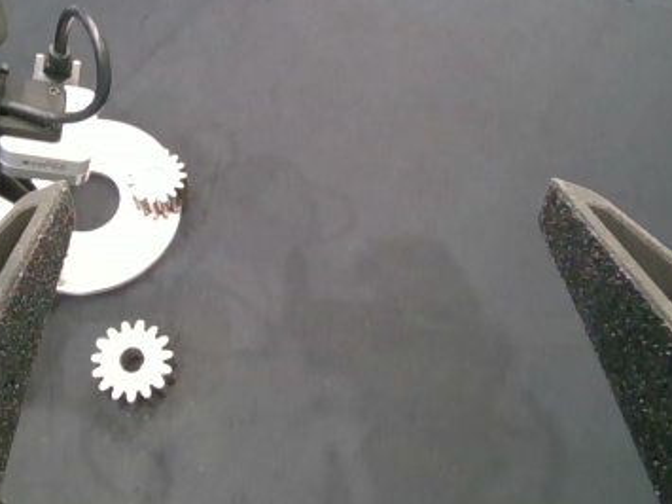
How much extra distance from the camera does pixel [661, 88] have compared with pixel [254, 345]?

~13.3cm

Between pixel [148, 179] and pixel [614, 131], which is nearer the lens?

pixel [148, 179]

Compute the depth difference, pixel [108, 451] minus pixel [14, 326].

~28.9cm

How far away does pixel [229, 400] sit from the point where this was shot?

~40.1cm

